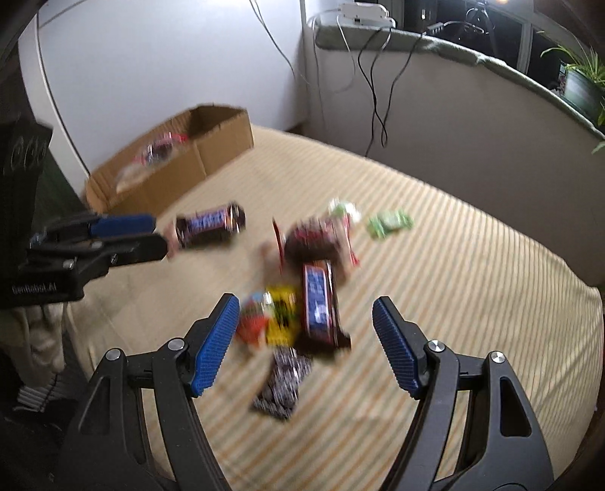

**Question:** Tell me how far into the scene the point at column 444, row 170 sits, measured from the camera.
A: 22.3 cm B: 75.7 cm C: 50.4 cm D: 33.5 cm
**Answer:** C

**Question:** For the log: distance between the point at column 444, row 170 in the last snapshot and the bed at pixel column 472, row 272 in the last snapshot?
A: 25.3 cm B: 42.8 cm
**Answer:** B

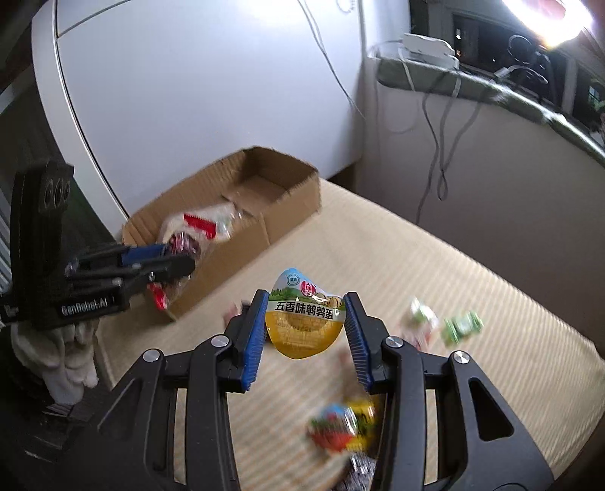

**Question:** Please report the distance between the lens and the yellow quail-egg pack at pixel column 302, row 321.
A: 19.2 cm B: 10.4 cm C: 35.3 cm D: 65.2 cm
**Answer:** B

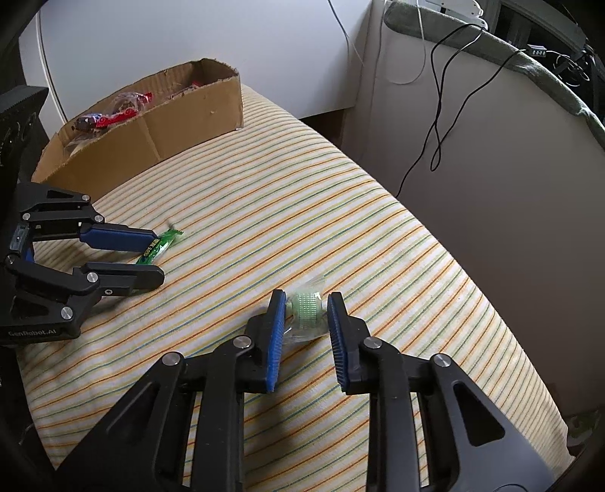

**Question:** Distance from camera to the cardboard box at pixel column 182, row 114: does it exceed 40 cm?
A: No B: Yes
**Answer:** A

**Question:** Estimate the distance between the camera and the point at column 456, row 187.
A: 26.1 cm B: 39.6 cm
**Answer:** B

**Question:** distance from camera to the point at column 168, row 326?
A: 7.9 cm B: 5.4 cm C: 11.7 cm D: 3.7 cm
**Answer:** C

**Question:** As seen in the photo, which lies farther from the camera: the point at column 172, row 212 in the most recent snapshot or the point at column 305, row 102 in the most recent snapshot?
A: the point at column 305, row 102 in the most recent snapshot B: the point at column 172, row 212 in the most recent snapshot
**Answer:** A

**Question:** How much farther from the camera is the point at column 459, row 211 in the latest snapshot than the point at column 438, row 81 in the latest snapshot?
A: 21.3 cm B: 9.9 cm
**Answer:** B

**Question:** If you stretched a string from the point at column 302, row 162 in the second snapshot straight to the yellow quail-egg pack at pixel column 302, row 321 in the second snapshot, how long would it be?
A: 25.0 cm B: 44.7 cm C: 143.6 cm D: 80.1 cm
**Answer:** A

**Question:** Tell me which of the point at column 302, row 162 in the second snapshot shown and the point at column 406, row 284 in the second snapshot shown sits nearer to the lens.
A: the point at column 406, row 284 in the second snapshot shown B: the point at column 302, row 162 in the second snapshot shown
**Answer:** A

